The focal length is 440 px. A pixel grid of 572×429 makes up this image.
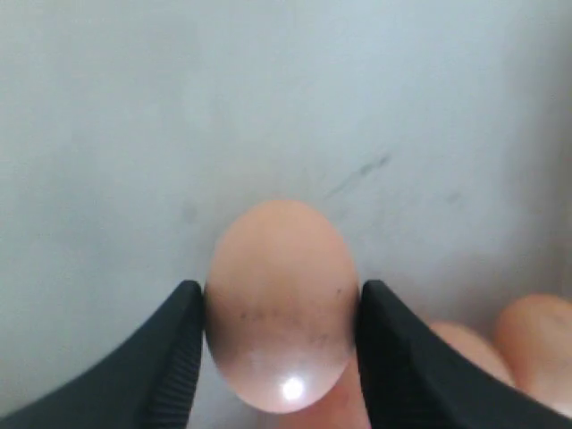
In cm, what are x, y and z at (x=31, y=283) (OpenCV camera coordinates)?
(-7.5, 2.6, 13.2)

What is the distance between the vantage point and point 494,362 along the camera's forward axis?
0.14 meters

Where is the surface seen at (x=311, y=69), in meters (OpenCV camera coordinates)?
(0.008, -0.040, 0.139)

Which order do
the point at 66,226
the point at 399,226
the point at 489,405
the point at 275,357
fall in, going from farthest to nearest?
the point at 399,226 > the point at 66,226 > the point at 275,357 > the point at 489,405

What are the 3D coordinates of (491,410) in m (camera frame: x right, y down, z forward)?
(0.030, 0.031, 0.065)

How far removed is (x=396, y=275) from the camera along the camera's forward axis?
0.17 metres

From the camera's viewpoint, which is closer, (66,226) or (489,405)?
(489,405)

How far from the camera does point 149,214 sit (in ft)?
0.45

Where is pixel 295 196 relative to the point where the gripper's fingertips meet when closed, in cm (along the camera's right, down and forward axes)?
(0.4, -3.2, 2.9)

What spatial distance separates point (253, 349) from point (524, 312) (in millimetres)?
116

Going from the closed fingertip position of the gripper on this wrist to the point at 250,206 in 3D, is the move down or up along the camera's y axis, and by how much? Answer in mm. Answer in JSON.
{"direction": "up", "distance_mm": 29}

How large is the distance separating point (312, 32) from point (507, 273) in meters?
0.13

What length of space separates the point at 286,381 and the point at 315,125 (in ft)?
0.26

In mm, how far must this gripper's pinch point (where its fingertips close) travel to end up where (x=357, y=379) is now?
46

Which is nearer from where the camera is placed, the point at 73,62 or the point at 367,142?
the point at 73,62

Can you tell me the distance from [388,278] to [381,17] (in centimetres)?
9.2

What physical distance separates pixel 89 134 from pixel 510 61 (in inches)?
5.65

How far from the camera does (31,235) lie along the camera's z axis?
0.423 ft

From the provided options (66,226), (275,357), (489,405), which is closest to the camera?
(489,405)

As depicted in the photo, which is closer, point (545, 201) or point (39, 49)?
point (39, 49)

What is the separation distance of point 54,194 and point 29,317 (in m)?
0.04

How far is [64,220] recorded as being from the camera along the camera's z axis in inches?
5.13

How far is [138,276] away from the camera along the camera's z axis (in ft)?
0.46

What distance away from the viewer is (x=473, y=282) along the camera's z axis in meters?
0.18

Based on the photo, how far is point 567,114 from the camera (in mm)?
174

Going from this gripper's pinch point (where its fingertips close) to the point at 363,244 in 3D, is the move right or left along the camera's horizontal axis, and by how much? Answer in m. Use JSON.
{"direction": "right", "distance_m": 0.029}

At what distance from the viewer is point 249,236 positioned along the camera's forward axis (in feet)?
0.35
